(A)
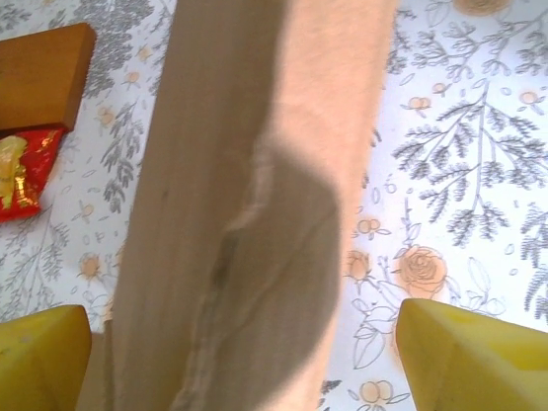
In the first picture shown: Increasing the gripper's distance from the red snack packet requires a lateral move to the right.
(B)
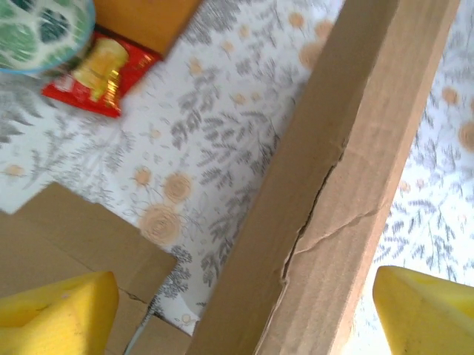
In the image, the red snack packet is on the left.
